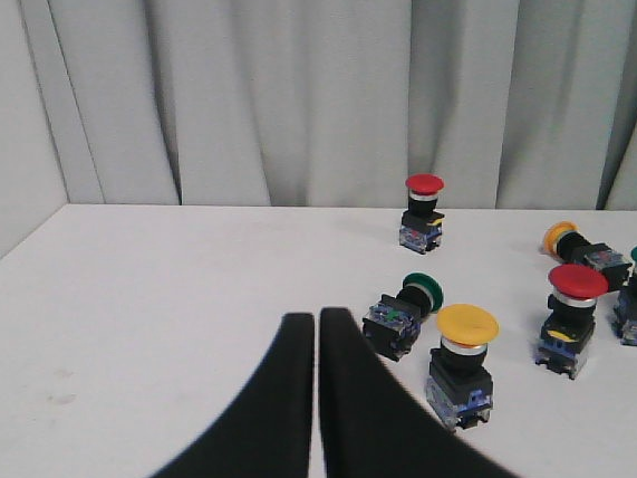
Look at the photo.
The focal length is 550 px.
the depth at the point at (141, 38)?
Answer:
It's 59.8 cm away.
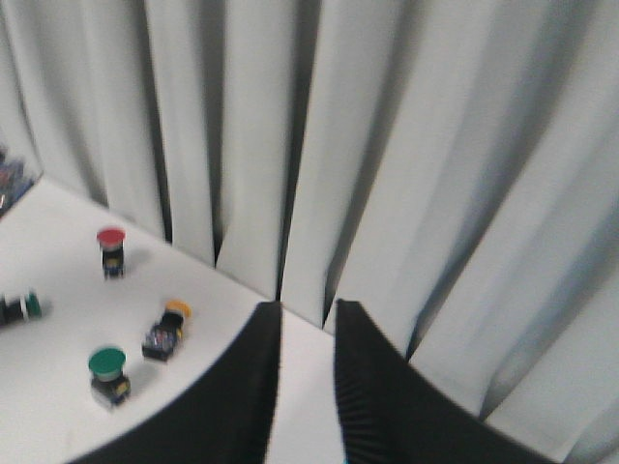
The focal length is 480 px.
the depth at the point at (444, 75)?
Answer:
It's 41.7 cm away.
